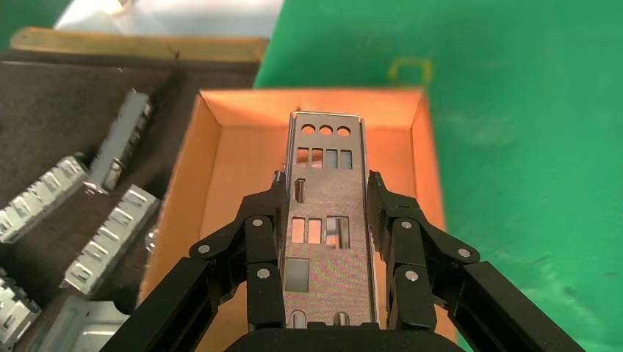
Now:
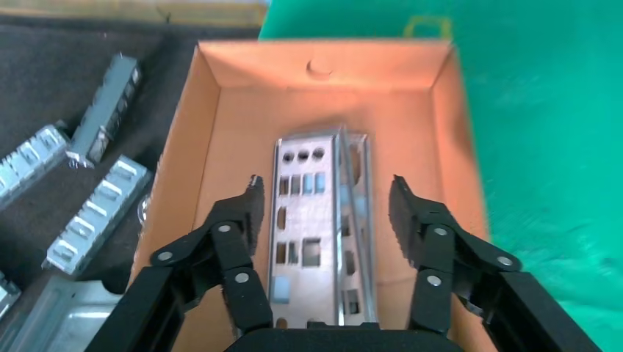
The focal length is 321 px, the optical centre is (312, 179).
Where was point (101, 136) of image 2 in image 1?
[115, 166]
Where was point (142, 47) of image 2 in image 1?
[153, 81]
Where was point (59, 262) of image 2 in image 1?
[75, 283]
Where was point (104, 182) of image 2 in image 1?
[117, 209]
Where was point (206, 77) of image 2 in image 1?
[208, 120]
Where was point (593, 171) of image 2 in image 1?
[557, 205]
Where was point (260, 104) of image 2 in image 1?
[256, 142]
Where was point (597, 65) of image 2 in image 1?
[563, 105]
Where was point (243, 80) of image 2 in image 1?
[241, 121]
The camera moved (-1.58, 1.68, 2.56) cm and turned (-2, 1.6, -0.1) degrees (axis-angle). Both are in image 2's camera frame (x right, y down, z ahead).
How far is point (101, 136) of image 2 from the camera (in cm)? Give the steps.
Match in image 1: (115, 166)
Lens distortion: small
Without the rotation = (115, 166) rotated by (2, -1.6, 0.1) degrees = (102, 154)
Shift in y = 154 - 136 = 18 px
Pixels from centre = 154 - 179 = -25 px
Depth = (focal length · move down - pixels from centre · move ahead) / shift = (321 · 1.68 - (-25) · 2.56) / 18 = (539.28 - (-64)) / 18 = 603.28 / 18 = 33.5 cm
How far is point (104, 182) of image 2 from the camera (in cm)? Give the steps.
Match in image 1: (117, 209)
Lens distortion: small
Without the rotation = (117, 209) rotated by (2, -1.6, 0.1) degrees = (105, 198)
Shift in y = 198 - 182 = 16 px
Pixels from centre = 198 - 179 = 19 px
Depth = (focal length · move down - pixels from centre · move ahead) / shift = (321 · 1.68 - 19 · 2.56) / 16 = (539.28 - 48.64) / 16 = 490.64 / 16 = 30.7 cm
